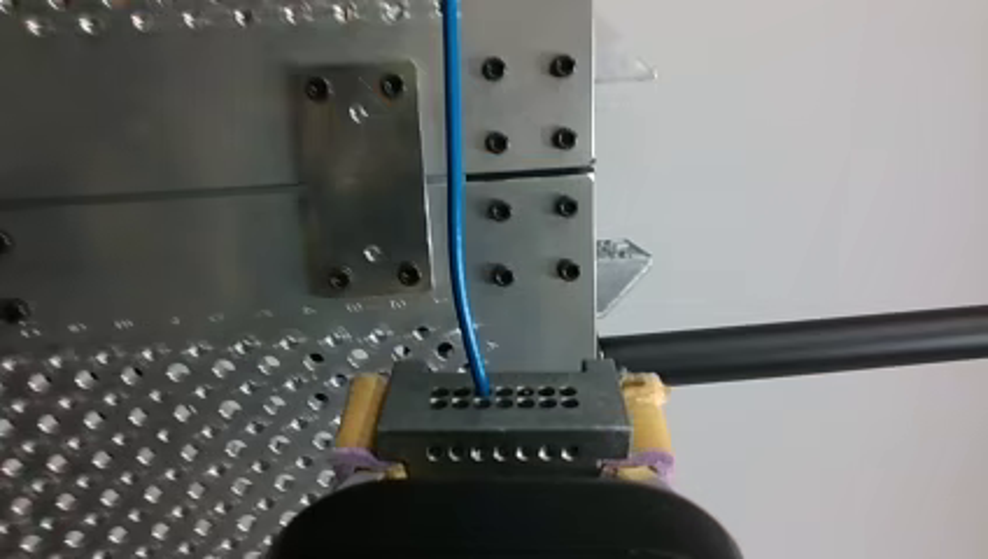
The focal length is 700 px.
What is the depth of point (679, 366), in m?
0.377
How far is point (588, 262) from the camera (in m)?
0.323
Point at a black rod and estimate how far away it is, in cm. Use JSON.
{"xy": [928, 336], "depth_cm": 38.4}
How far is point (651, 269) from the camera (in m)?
0.375
